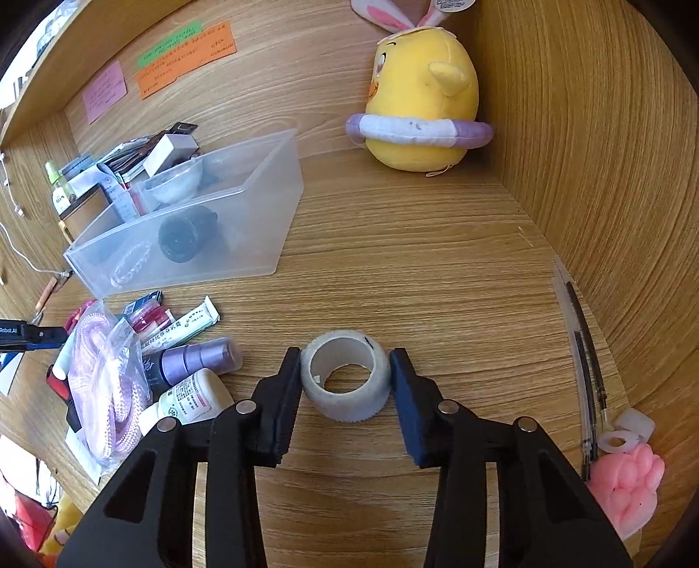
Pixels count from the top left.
What's the range from the camera to the yellow plush chick @ (419, 96) (cm)?
=> 18.9
What's the range from the camera to the spot at pixel (278, 223) (cm)?
=> 20.7
What's the range from the camera to the spot at pixel (313, 174) (cm)?
=> 32.9
What's the range from the camera to the spot at pixel (379, 413) (cm)?
=> 11.2
What's the range from the camera to the spot at pixel (248, 323) (cm)?
=> 16.5
What's the range from the camera to the spot at pixel (147, 141) (cm)?
=> 31.3
how much further is the spot at pixel (333, 100) than the spot at pixel (571, 222) from the cam
In cm, please.
=> 18.8
